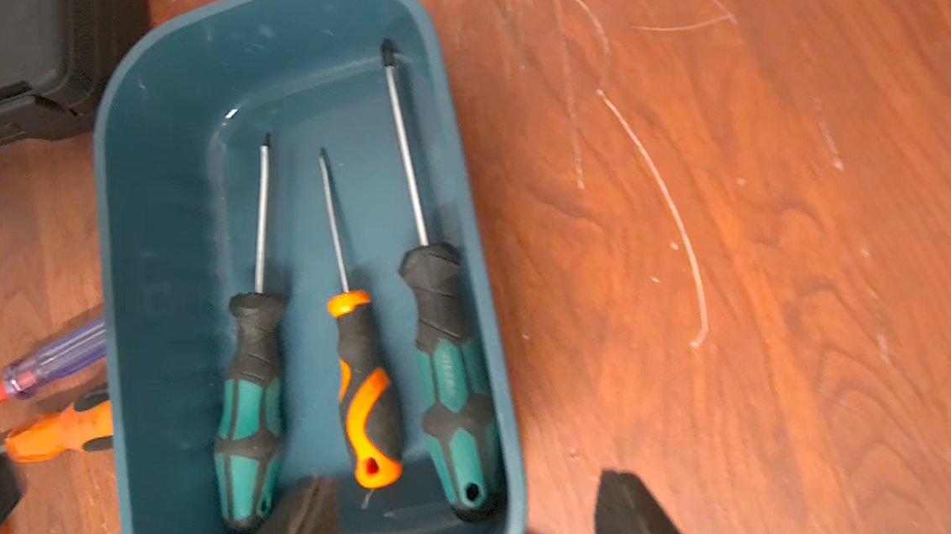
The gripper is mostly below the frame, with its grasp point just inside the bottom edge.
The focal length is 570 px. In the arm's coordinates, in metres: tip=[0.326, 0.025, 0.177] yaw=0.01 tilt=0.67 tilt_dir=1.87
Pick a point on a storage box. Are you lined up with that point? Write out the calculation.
Storage box: at (108, 217)
Spot straight below the gripper: (561, 380)
Error right in the image ≈ -0.191 m
Error up in the image ≈ 0.065 m
Image right, in the arm's axes = (cos(yaw), sin(yaw)) = (cos(0.01), sin(0.01)) = (1.000, 0.010)
Image up, in the arm's axes = (-sin(yaw), cos(yaw)) = (-0.010, 1.000)
Move = error right × image right + error up × image up = -0.191 × (1.000, 0.010) + 0.065 × (-0.010, 1.000) = (-0.192, 0.063) m
Goal = tip + move = (0.326, 0.025) + (-0.192, 0.063) = (0.134, 0.088) m
Distance to move = √((-0.192)² + 0.063²) = 0.202 m
Lined up (within 0.02 m)? 0.202 ≥ 0.02, so no
